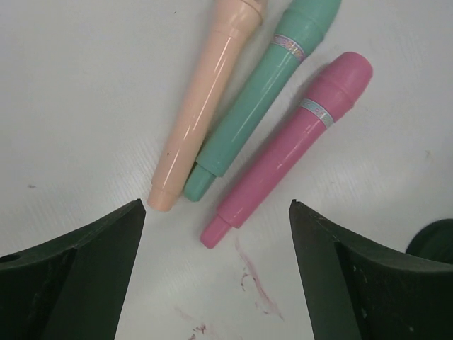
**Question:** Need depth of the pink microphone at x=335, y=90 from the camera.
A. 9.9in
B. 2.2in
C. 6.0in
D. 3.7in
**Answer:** A

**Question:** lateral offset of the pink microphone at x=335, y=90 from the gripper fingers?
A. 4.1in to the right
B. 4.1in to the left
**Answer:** A

